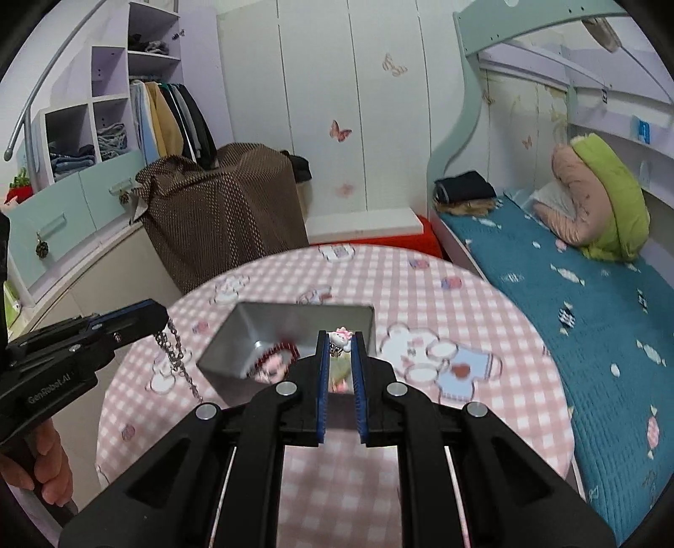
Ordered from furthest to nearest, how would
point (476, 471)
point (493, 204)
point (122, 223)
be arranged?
point (493, 204)
point (122, 223)
point (476, 471)

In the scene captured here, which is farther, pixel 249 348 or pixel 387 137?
pixel 387 137

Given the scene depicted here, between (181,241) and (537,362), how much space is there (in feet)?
3.457

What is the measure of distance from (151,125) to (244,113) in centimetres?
59.6

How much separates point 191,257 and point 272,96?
987 mm

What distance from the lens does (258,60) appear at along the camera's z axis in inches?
41.01

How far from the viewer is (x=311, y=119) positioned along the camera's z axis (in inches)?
49.34

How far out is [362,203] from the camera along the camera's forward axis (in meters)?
1.515

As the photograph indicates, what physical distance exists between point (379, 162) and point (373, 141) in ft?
0.420

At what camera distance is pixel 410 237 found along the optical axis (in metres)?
1.250

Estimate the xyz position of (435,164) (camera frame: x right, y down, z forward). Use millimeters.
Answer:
(570, -634, 1329)

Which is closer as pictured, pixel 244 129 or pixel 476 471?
pixel 476 471

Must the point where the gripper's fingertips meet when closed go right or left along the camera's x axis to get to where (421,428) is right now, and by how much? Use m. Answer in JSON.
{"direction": "right", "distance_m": 0.022}

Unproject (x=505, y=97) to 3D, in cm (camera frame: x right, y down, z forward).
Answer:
(101.8, -106.5, 104.3)

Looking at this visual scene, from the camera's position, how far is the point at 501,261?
84.7 centimetres

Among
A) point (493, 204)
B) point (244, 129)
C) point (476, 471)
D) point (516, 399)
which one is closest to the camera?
point (476, 471)

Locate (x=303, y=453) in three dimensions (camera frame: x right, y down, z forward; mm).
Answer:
(-28, 150, 179)

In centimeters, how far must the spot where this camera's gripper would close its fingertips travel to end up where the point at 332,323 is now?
12.2

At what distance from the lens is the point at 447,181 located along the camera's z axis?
124.1cm

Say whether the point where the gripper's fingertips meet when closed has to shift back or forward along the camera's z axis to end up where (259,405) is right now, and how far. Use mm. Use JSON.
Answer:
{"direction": "back", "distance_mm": 60}

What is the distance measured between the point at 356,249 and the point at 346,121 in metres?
1.122

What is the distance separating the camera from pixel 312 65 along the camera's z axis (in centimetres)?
107.4

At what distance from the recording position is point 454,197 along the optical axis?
1185 mm

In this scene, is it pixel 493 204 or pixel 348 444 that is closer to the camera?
pixel 348 444

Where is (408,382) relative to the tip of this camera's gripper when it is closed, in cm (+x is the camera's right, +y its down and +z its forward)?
(6.8, 6.7, 9.8)

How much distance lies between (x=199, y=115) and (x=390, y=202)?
4.010 ft

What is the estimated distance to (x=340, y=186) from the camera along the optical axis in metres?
1.464
